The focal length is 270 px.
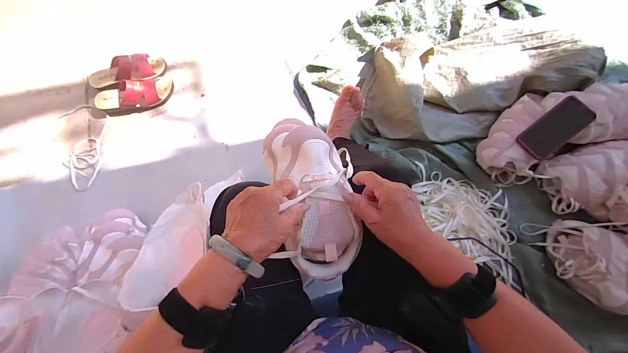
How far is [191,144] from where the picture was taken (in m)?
0.814

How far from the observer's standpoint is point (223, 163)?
815 millimetres

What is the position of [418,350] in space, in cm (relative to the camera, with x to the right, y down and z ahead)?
(12.2, 20.4, 32.2)

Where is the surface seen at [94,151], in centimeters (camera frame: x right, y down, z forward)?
(-65.3, -7.3, 81.4)

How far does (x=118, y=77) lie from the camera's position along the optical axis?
0.823 metres

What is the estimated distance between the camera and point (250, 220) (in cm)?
28.4

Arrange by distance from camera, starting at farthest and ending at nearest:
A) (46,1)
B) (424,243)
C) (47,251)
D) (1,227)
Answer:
1. (46,1)
2. (1,227)
3. (47,251)
4. (424,243)

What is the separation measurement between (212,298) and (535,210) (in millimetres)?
895

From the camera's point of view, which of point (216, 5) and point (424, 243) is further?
point (216, 5)

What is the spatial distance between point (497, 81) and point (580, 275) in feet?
1.824

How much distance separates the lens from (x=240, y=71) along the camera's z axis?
89.1 centimetres

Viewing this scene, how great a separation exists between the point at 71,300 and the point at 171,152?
0.417 meters

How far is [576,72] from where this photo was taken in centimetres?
72.0

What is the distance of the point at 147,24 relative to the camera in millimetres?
897

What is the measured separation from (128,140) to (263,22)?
56.8 cm

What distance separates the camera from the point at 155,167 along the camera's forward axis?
803 millimetres

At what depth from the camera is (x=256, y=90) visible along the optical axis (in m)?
0.880

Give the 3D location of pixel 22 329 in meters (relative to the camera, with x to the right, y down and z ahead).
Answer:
(-0.539, 0.283, 0.506)

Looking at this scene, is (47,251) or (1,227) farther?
(1,227)

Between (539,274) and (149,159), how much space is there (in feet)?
3.685

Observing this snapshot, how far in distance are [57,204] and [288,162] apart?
2.545ft

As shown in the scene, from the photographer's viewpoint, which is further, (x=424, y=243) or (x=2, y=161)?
(x=2, y=161)

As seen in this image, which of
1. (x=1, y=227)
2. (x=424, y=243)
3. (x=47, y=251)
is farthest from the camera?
(x=1, y=227)
